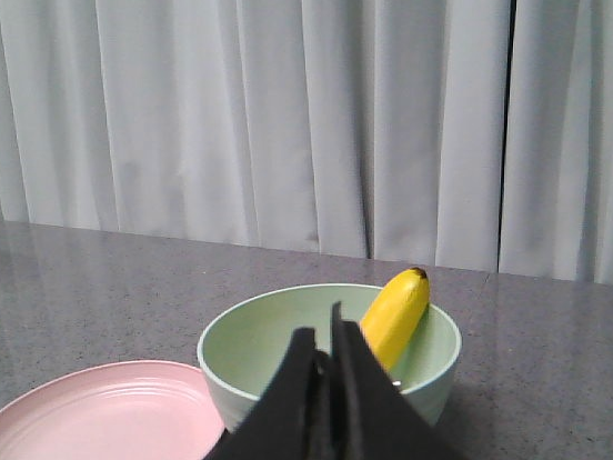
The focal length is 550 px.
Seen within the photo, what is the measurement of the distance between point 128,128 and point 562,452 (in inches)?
33.76

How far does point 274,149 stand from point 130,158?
30.7 centimetres

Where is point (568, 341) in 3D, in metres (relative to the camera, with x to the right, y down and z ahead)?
(0.283, 0.121, 0.594)

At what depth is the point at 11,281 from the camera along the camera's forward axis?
85.1 centimetres

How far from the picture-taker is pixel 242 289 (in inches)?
30.81

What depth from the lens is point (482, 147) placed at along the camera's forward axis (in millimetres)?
752

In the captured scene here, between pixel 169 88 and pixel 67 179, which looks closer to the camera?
pixel 169 88

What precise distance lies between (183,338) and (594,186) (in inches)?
22.30

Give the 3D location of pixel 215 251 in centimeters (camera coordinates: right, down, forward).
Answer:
(-15.6, 3.7, 95.0)

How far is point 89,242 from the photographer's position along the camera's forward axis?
103.0cm

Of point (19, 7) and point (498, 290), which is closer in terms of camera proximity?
point (498, 290)

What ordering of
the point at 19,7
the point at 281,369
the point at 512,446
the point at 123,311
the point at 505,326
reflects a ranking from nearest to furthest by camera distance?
1. the point at 281,369
2. the point at 512,446
3. the point at 505,326
4. the point at 123,311
5. the point at 19,7

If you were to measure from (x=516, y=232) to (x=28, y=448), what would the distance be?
63.3cm

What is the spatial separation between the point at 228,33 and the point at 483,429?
2.231 ft

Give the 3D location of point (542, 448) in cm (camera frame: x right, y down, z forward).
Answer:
(18.5, 17.1, 43.3)

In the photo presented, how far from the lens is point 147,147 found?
100.3 centimetres

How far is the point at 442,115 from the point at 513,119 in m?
0.100

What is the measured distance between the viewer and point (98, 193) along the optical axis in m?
1.088

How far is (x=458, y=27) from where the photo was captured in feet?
2.379

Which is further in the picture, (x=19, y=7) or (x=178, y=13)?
(x=19, y=7)

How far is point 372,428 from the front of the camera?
0.249ft

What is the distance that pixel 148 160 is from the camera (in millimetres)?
1012

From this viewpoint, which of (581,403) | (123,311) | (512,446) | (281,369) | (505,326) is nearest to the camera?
(281,369)
